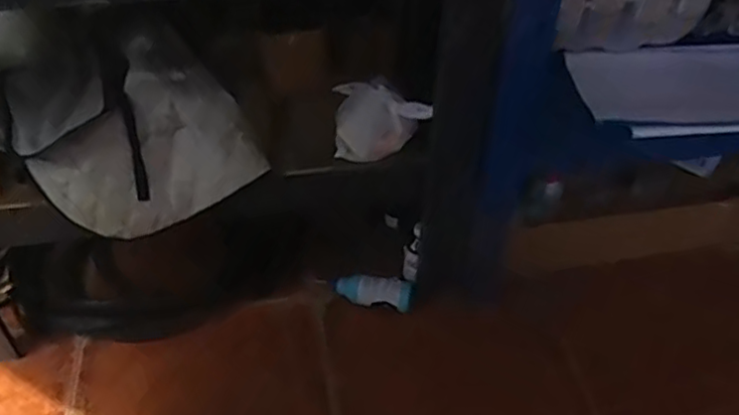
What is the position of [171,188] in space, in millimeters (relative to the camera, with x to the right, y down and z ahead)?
(-332, -32, 1111)

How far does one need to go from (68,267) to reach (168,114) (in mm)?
466

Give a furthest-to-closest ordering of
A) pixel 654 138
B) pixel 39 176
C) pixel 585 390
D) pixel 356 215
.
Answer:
1. pixel 356 215
2. pixel 585 390
3. pixel 654 138
4. pixel 39 176

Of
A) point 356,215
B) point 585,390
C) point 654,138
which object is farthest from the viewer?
point 356,215

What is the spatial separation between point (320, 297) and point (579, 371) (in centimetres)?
54.4

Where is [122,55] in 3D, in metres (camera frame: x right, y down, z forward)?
(-0.416, -0.257, 1.117)

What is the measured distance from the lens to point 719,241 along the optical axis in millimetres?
1439

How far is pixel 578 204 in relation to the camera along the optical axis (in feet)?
4.981

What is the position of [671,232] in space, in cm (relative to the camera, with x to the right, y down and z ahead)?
(64.1, 5.4, 140.9)

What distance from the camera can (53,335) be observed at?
1.322 metres

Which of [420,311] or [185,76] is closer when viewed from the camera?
[185,76]

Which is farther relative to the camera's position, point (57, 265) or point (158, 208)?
point (57, 265)

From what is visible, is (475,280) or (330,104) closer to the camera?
(330,104)

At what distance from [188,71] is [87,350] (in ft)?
1.891

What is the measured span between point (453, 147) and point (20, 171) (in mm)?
765

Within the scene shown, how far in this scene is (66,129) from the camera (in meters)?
1.004

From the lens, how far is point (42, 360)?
1.285 metres

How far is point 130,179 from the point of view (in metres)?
1.084

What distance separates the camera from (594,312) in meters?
1.507

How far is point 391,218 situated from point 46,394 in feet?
2.496

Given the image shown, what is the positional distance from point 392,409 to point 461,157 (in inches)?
20.38

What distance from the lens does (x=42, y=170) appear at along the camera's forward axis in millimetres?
1039

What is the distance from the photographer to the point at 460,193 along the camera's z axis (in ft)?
4.457
